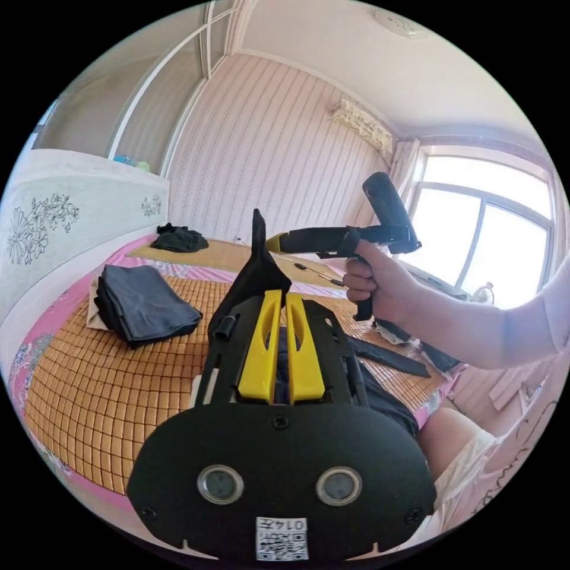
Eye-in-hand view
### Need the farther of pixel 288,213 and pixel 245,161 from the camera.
pixel 288,213

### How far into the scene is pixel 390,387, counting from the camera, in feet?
1.8

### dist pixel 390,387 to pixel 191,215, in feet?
8.0

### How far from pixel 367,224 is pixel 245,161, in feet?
6.9

